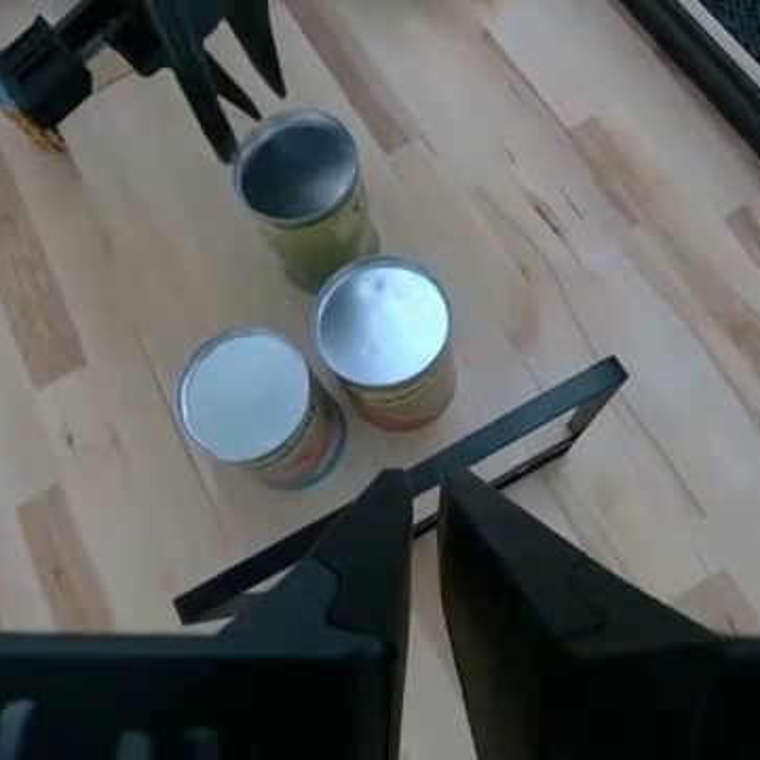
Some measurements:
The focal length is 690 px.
A gripper closing on the orange-patterned can located at (383, 309) needs an opening of about 2.5 inches.
From the viewpoint of this photo, the orange-patterned can located at (383, 309) is 13.2 inches away.
